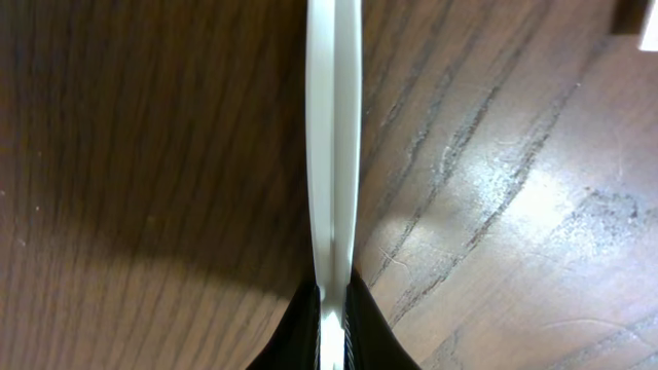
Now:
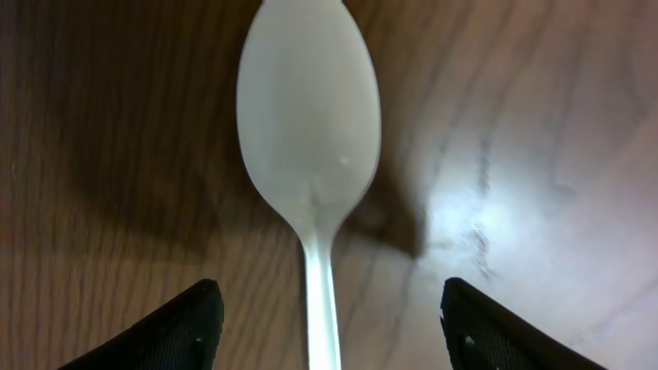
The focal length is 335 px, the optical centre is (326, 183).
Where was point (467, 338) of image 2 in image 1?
on the gripper
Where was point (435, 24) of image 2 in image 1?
out of view
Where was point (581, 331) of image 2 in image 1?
out of view
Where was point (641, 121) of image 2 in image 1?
out of view
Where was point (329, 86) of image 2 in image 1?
out of view
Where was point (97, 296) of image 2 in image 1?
out of view
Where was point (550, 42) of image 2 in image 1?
out of view
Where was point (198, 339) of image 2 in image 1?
on the gripper
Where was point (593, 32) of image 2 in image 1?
out of view
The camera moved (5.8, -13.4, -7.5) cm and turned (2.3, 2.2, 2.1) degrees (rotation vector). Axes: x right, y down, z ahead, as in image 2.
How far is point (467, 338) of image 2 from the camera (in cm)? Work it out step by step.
Same point in image 1: it moves with the camera, so can't triangulate
Depth by eye ≈ 8.0 cm
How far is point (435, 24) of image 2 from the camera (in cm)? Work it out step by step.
Same point in image 1: out of view, so can't triangulate
Depth by eye ≈ 8.0 cm
